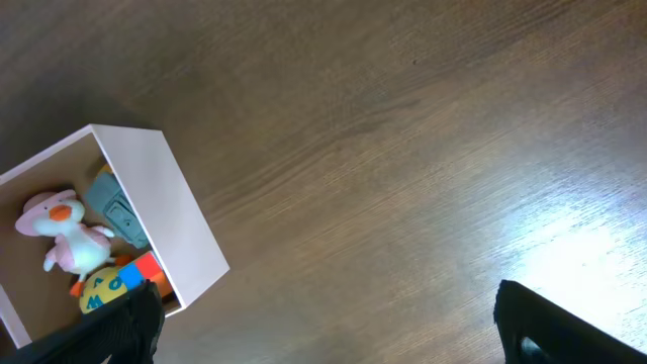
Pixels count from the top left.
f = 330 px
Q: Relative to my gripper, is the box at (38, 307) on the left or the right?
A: Left.
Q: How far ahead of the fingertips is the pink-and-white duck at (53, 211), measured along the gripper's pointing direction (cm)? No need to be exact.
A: Approximately 24 centimeters.
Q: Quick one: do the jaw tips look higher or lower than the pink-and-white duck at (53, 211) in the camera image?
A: Lower.
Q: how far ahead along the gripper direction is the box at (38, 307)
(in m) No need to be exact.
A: Approximately 0.19 meters.
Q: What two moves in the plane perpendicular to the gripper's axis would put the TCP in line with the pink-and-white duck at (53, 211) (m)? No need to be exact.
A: Left: 0.30 meters, then down: 0.11 meters.
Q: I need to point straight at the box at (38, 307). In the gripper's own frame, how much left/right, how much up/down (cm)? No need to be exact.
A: Left: 31 centimeters, then down: 20 centimeters.
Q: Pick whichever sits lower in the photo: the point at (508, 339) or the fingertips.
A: The point at (508, 339).
